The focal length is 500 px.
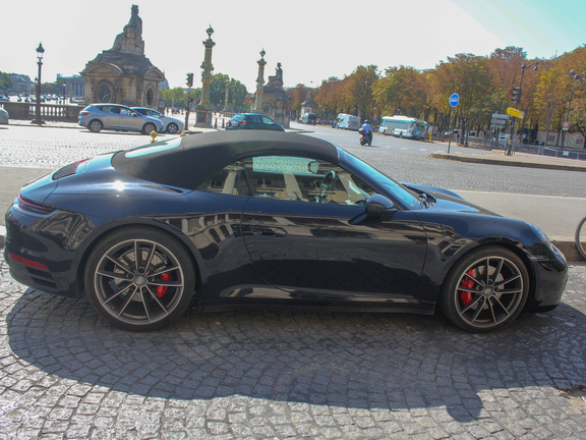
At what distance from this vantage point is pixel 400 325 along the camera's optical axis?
387 centimetres

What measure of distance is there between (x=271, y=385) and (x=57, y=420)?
1.10 meters

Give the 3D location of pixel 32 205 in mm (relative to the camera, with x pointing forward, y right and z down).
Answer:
(3371, -1762, -100)

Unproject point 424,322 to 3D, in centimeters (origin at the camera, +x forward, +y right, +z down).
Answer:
(396, 103, 80)

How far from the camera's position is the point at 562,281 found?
3.90 m

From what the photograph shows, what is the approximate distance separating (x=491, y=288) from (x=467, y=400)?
112 centimetres

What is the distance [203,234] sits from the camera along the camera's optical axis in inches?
130

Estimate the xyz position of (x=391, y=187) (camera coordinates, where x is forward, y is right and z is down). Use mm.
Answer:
(3807, 738, -241)

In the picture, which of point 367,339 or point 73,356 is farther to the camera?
point 367,339

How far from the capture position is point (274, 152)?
3551 millimetres

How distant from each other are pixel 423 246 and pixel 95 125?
25271mm

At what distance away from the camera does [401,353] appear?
3.37 metres

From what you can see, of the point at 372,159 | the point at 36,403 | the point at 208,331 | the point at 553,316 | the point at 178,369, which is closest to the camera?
the point at 36,403

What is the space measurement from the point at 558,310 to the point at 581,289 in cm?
88

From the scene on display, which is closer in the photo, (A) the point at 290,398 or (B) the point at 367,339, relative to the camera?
(A) the point at 290,398

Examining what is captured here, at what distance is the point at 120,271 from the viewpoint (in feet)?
11.0

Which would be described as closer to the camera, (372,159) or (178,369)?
(178,369)

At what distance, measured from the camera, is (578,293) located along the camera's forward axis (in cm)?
500

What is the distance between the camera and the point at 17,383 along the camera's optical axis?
105 inches

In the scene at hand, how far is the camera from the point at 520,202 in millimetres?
9485

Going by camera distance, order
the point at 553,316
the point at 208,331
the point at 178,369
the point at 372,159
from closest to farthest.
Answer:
the point at 178,369, the point at 208,331, the point at 553,316, the point at 372,159

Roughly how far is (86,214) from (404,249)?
84.3 inches

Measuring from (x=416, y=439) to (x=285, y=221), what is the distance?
5.04 ft
